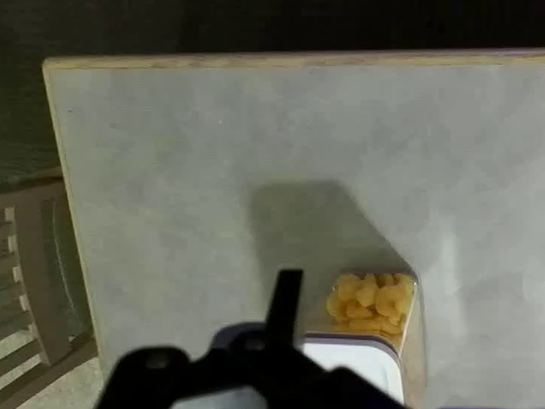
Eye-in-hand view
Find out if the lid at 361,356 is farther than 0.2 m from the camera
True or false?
True.
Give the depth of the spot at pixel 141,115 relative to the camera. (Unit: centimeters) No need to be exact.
61 cm from the camera.
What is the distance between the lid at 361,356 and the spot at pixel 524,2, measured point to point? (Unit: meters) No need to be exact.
Just about 0.92 m.
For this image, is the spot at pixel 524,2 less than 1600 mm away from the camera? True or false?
True.
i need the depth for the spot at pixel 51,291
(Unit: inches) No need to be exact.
Its depth is about 43 in.
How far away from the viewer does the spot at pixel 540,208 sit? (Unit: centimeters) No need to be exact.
The camera is 47 cm from the spot at pixel 540,208.
